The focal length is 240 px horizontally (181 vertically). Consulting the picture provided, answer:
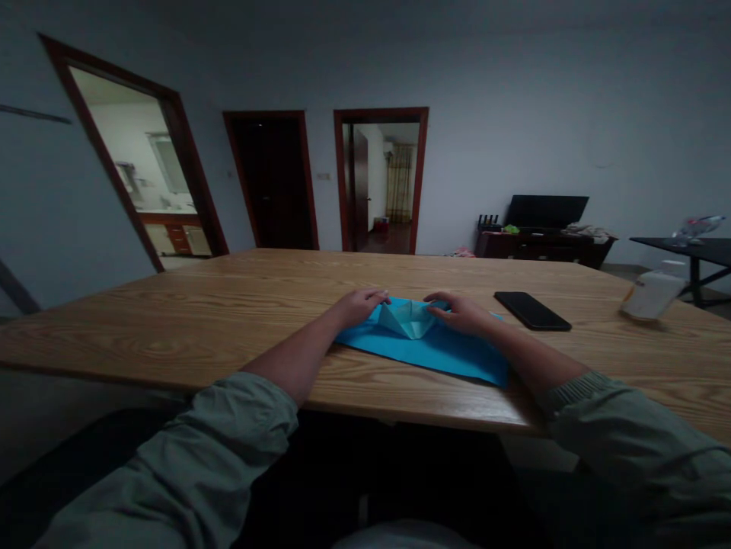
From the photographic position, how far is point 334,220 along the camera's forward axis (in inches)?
102.02

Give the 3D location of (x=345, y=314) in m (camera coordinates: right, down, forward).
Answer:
(-0.028, 0.077, 0.356)

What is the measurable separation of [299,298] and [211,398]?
328 millimetres

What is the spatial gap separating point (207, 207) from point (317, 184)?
1.034 m

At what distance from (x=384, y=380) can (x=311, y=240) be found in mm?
2615

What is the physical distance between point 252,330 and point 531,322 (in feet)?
1.688

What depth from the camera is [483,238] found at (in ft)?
7.468

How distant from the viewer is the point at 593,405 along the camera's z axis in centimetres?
21.1

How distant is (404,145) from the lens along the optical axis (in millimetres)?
4441

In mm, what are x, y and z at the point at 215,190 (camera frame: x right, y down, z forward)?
(-1338, -1005, 2242)

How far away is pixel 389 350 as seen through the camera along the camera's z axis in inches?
14.70

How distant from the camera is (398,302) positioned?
0.432 meters

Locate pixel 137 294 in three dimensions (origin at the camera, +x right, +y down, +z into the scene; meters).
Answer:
(-0.519, 0.061, 0.593)

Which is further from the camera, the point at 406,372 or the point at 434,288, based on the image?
the point at 434,288

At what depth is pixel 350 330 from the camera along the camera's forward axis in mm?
427

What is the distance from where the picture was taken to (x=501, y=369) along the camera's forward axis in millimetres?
314

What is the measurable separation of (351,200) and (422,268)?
2135 millimetres

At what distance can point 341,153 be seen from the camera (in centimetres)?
234.9

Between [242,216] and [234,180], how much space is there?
464 millimetres
